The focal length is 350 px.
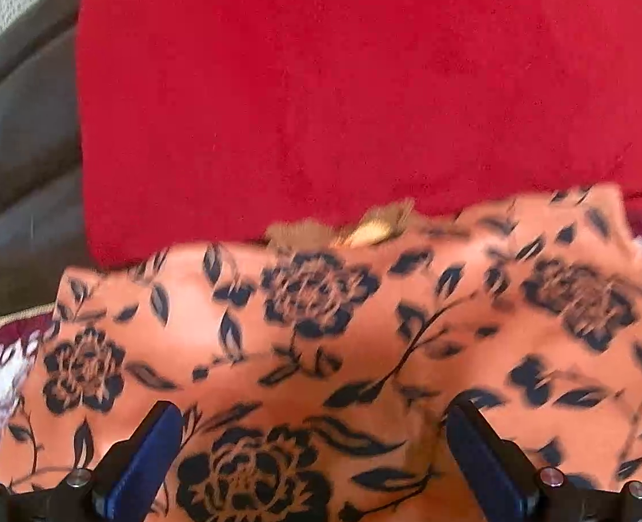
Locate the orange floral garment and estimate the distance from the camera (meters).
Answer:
(313,371), 0.188 meters

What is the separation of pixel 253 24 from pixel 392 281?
312 millimetres

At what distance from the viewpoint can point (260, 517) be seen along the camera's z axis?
0.119 m

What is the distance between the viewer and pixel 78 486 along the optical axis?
0.054 m

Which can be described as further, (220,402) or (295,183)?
(295,183)

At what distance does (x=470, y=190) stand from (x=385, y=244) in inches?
5.34

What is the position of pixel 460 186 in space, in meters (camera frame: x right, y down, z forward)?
(0.137, -0.076, 0.323)

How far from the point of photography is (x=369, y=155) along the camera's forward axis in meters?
0.330

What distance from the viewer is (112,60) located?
0.317m

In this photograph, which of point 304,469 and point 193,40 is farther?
point 193,40

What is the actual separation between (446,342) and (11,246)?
1.809 ft

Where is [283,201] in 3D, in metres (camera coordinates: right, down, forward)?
(-0.037, -0.059, 0.344)

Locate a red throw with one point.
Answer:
(359,84)

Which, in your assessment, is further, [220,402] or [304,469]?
[220,402]

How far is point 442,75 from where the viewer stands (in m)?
0.309

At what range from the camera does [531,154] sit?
30.7cm

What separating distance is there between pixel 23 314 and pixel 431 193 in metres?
0.560

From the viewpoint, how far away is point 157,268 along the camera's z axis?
9.66 inches

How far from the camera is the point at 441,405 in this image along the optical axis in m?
0.141
